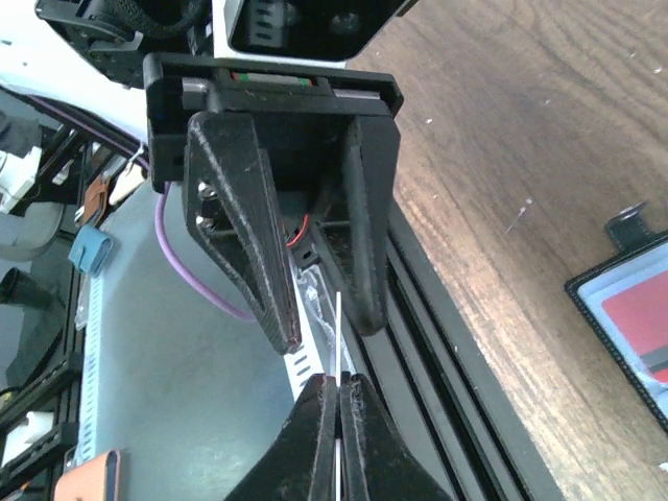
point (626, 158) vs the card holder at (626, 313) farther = point (626, 158)
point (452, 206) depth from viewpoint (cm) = 36
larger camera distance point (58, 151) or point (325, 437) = point (58, 151)
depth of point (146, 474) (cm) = 46
